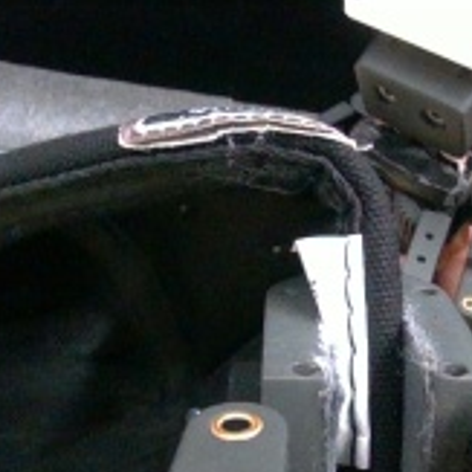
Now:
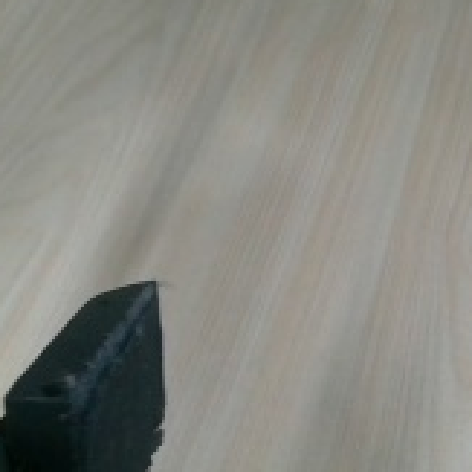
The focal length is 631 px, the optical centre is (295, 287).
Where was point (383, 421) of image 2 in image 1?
out of view
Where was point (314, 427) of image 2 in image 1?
out of view
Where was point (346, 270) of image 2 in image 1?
out of view
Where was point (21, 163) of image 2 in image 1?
out of view
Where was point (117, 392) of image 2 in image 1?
on the gripper
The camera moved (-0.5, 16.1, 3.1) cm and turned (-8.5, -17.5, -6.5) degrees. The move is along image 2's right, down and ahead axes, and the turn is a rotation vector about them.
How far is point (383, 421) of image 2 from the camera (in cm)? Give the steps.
Match in image 1: out of view, so can't triangulate
Depth by eye ≈ 19.6 cm
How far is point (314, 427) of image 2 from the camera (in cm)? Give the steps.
Match in image 1: out of view, so can't triangulate
Depth by eye ≈ 19.6 cm
